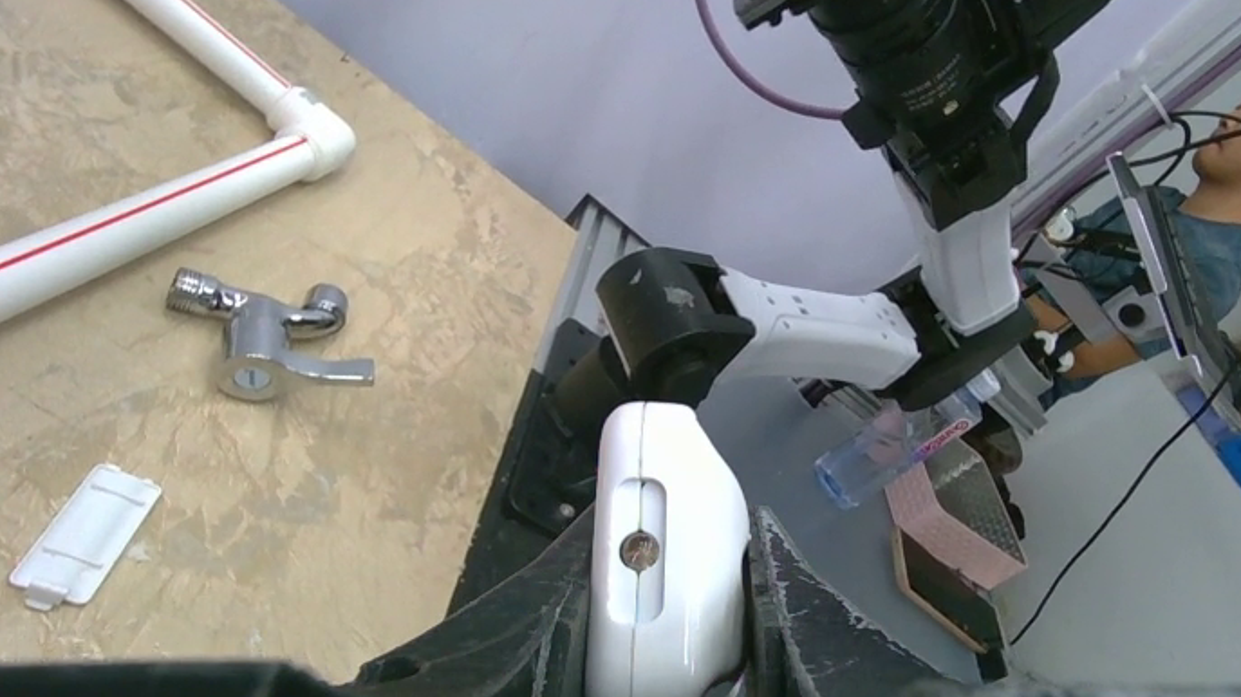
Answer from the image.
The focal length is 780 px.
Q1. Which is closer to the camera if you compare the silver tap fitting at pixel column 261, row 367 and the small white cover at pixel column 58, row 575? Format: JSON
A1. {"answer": "small white cover"}

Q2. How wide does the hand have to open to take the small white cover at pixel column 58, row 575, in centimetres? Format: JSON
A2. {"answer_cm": 2.6}

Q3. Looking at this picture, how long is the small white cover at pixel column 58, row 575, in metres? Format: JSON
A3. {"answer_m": 0.058}

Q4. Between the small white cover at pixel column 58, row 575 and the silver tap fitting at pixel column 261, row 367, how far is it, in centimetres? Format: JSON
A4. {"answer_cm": 11.5}

